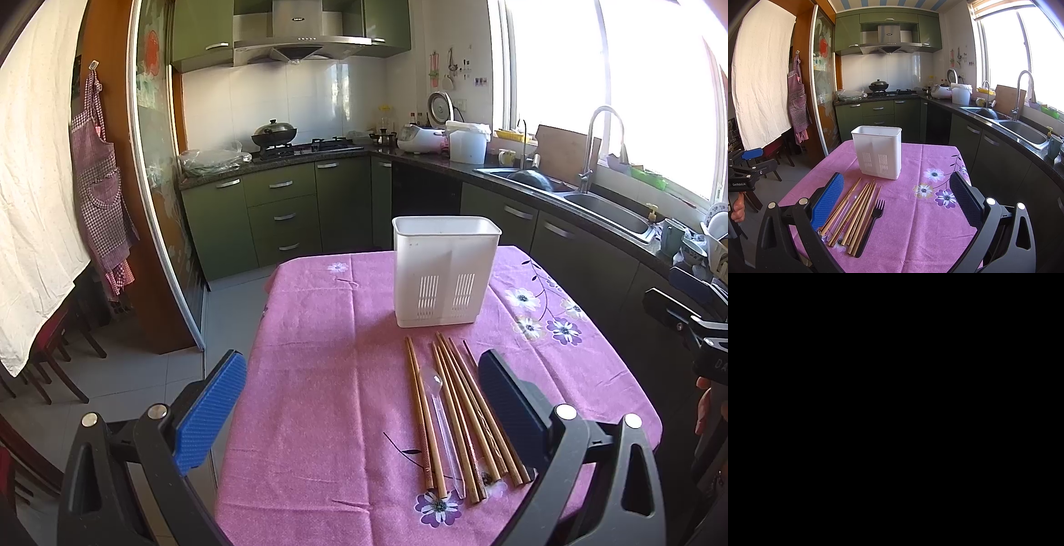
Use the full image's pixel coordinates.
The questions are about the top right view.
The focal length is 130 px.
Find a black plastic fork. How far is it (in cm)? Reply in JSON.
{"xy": [873, 222], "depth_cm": 25.4}
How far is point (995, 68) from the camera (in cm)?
98.0
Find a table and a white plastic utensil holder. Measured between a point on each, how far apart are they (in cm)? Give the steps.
Table: pixel (917, 220), depth: about 25.9 cm
White plastic utensil holder: pixel (878, 152), depth: about 36.5 cm
Difference across the image: about 18.5 cm
Depth difference = 36.5 - 25.9 = 10.6 cm
Total distance = sqrt(difference across the image^2 + depth difference^2) = sqrt(18.5^2 + 10.6^2) = 21.3 cm
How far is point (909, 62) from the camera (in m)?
2.08
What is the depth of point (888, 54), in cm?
197.4
